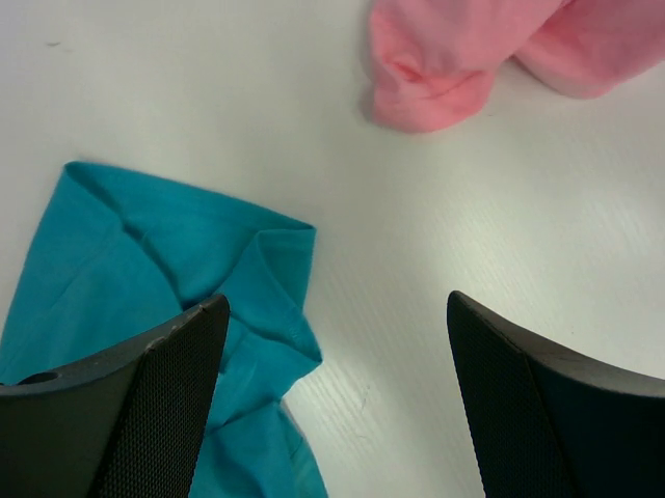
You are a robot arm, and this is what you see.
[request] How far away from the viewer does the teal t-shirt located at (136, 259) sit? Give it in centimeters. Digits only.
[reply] 27.6
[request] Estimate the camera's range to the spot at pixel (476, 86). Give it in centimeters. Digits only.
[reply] 27.1
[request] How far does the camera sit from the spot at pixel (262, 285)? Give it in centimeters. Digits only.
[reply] 27.9
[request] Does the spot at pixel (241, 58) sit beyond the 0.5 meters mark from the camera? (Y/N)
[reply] N
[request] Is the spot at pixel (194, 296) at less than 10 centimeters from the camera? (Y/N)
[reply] N
